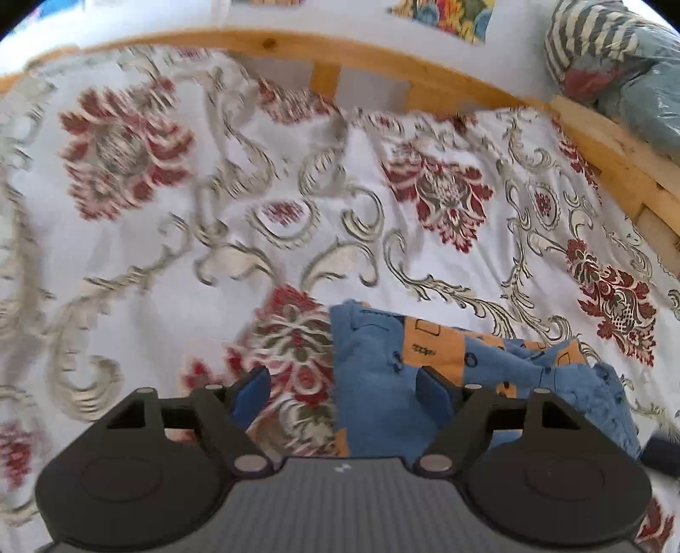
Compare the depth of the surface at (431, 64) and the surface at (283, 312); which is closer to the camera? The surface at (283, 312)
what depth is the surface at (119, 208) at 223 mm
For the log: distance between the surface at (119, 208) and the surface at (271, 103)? 277 mm
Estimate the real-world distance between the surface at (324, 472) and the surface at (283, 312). 178 mm
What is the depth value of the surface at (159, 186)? 251 mm
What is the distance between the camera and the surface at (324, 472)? 57 mm
